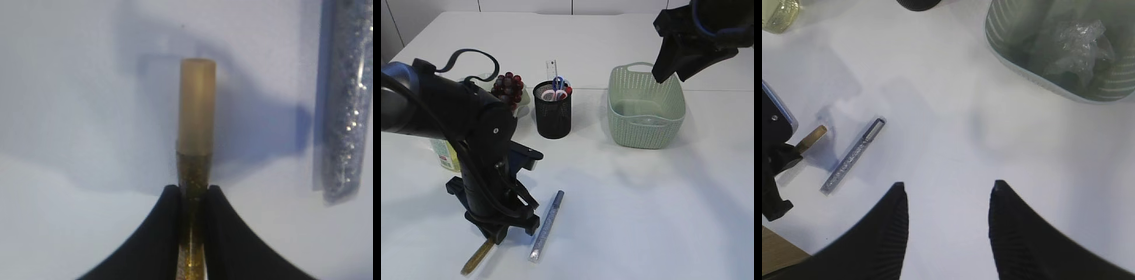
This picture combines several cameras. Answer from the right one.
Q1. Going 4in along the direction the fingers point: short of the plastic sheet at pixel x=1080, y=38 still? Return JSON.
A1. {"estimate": true}

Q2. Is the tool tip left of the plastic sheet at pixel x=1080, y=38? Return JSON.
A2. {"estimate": true}

